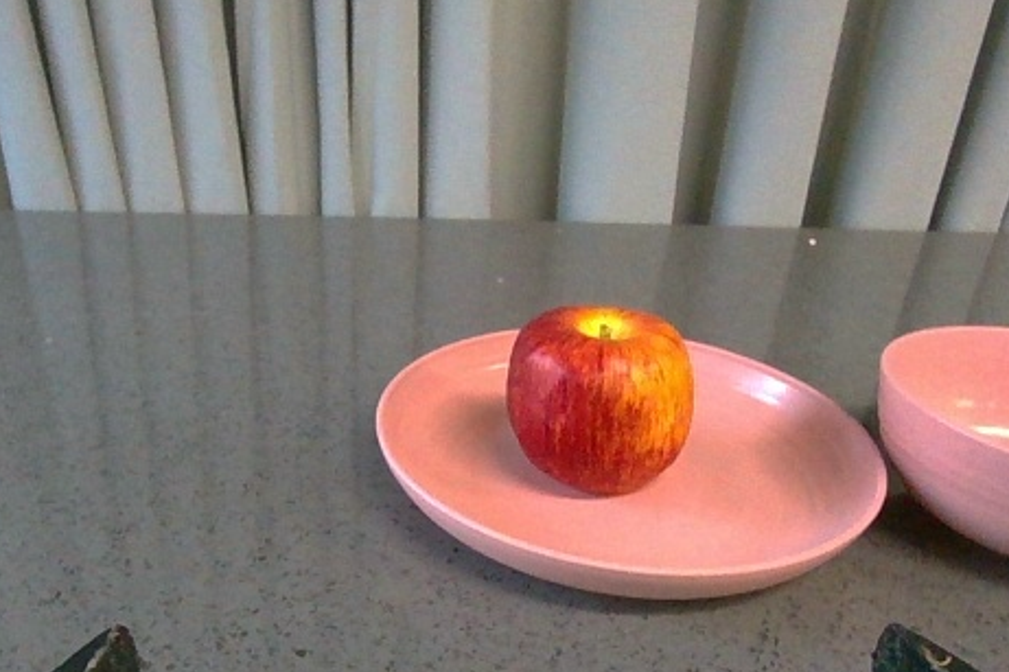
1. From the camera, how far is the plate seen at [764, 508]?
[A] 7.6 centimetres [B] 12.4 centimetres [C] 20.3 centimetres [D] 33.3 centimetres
D
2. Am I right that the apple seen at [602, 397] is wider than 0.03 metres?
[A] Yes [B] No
A
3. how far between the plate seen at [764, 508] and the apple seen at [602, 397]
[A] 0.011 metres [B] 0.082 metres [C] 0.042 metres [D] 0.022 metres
B
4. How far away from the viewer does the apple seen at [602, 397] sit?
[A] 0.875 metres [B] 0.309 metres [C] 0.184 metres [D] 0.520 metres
B
